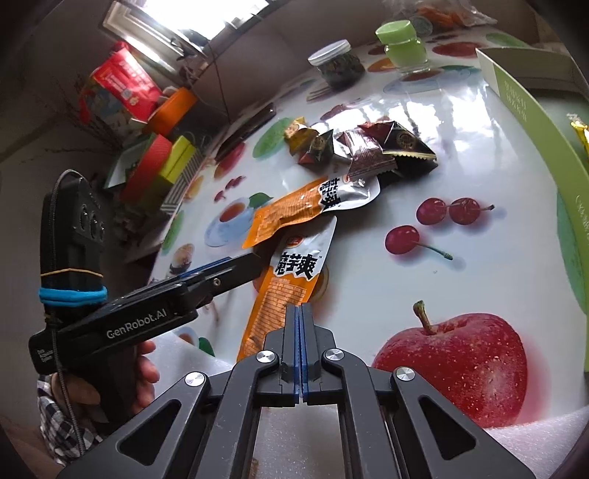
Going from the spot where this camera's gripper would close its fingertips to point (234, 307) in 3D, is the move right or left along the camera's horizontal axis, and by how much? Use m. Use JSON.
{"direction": "left", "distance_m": 0.052}

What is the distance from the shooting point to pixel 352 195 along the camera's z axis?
0.145 meters

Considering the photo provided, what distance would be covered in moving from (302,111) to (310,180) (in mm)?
174

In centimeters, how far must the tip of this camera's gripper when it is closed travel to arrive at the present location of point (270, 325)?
2.3

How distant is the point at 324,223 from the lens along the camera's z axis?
0.509 ft

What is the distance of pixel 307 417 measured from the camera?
9.7 cm

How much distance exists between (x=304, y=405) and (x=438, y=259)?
10.5 centimetres

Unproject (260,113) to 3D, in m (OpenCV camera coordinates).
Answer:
(-0.067, -0.276, 0.392)

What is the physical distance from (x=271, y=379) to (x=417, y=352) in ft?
0.219

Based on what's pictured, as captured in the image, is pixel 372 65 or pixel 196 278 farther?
pixel 372 65

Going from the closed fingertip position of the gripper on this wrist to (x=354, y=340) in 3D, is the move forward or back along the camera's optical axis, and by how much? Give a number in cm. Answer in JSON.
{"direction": "back", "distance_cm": 1.9}

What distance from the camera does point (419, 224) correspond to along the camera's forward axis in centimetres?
11.4

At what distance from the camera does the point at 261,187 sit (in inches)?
9.79

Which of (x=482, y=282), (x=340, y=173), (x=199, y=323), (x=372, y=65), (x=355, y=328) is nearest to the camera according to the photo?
(x=482, y=282)

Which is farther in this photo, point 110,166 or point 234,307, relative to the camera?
point 110,166

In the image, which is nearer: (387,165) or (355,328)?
(355,328)

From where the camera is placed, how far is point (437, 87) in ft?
0.481

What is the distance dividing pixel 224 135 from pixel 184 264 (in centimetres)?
42.4

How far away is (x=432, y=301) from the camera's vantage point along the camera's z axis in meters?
0.093

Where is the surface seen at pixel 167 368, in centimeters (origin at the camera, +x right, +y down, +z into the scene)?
(-14.5, 13.5, 20.5)

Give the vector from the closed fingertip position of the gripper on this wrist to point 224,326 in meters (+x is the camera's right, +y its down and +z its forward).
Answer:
(-0.061, 0.028, 0.052)

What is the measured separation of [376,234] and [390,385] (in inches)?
3.48

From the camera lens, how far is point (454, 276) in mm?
90

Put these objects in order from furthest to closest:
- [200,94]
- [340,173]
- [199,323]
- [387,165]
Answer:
1. [200,94]
2. [199,323]
3. [340,173]
4. [387,165]

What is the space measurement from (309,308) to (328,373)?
42mm

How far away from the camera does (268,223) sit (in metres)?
0.189

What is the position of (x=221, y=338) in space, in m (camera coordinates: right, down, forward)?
(-0.061, 0.074, 0.175)
